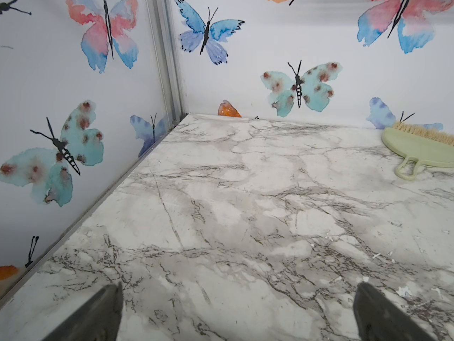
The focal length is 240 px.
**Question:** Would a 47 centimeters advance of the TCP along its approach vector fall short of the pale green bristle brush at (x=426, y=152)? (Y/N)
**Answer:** N

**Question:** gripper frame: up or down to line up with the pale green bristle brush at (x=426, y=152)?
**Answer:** down

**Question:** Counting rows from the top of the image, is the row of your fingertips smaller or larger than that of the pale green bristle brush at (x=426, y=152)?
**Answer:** larger

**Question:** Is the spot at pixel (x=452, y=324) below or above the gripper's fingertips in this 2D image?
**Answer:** below

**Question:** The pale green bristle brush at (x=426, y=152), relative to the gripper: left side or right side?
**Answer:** right

